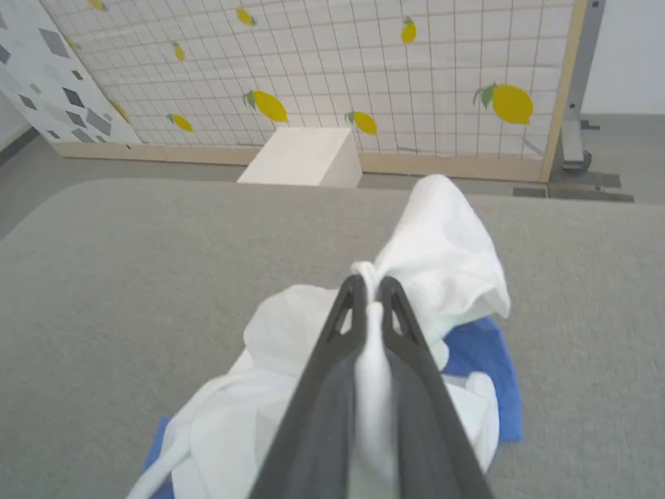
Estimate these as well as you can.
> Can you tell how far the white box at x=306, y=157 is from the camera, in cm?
88.9 cm
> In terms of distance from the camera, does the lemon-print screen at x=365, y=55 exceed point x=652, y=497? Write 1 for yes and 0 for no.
1
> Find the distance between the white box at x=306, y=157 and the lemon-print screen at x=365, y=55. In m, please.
0.258 m
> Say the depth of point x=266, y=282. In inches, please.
14.4 in
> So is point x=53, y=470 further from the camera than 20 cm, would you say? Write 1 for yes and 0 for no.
1
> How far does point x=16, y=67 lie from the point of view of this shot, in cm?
118.3 cm
